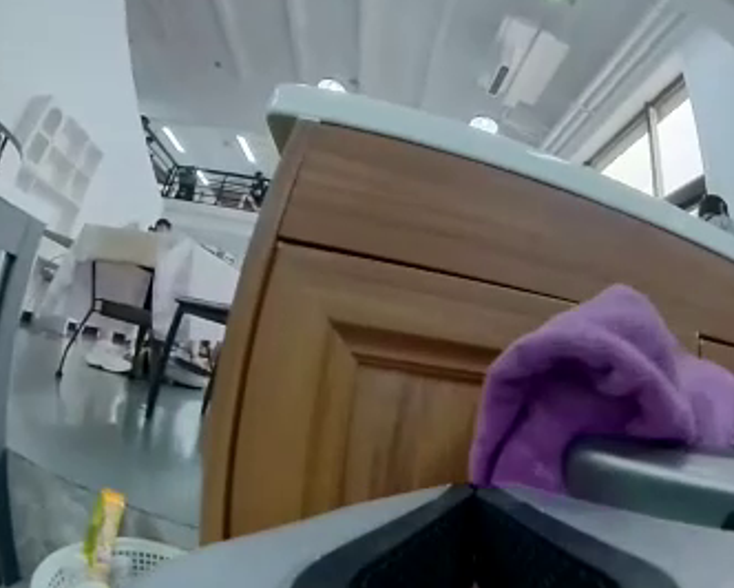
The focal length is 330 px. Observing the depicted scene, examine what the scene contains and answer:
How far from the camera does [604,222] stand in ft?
0.566

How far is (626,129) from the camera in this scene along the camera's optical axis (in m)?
3.734

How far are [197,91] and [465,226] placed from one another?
6929 mm

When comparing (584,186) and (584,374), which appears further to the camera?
(584,186)

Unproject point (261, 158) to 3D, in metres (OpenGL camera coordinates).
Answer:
(-2.057, 2.546, -6.398)

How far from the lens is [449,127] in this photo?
187mm

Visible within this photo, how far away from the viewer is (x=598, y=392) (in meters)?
0.080

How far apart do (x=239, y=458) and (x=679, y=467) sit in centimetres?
17.3

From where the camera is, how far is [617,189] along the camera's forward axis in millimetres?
178

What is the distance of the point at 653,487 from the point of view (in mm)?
56

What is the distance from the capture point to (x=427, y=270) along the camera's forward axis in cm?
16.9

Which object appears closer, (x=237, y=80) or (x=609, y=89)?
(x=609, y=89)

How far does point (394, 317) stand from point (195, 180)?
7264mm

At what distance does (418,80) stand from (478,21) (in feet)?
4.481

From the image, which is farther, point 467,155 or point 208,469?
point 467,155

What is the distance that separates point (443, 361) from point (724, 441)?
0.127 m

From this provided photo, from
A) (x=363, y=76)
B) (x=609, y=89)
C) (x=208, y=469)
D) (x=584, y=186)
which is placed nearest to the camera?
(x=208, y=469)

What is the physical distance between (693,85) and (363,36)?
14.188 feet

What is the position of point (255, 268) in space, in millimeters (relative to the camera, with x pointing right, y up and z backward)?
(-55, 13, -169)

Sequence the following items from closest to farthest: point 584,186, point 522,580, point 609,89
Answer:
point 522,580 → point 584,186 → point 609,89

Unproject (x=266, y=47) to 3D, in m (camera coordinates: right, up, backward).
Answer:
(-1.667, 3.577, -4.545)

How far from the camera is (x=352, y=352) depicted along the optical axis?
0.540 feet

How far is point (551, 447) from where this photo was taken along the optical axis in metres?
0.092
